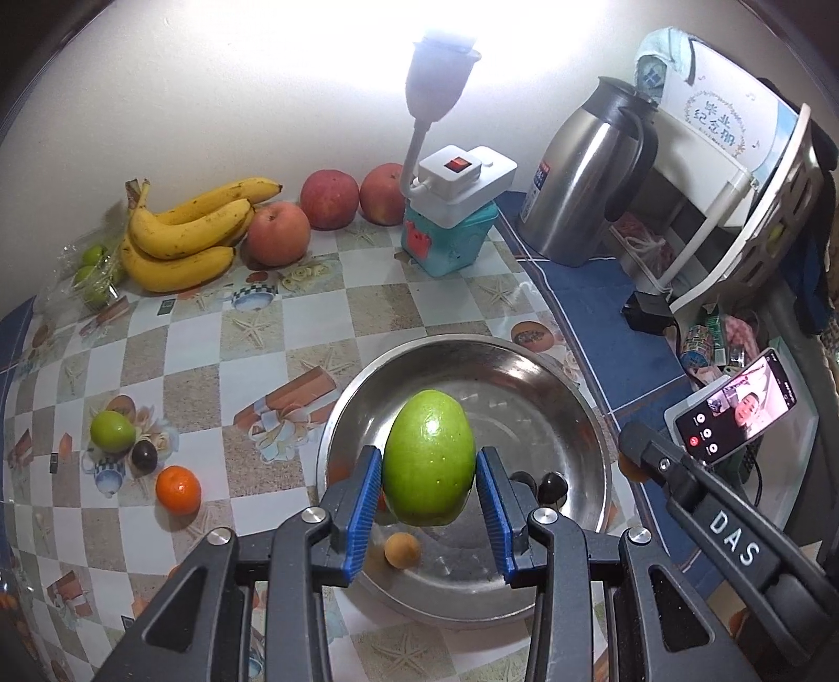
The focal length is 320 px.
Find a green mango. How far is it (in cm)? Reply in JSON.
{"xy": [429, 457], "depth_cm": 10.6}
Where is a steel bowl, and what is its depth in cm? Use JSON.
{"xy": [571, 389], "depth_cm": 26.6}
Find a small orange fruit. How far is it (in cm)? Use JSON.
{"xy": [401, 550], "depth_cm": 19.6}
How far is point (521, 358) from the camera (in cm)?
27.6
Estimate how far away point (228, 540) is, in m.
0.061
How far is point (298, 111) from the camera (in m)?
0.279
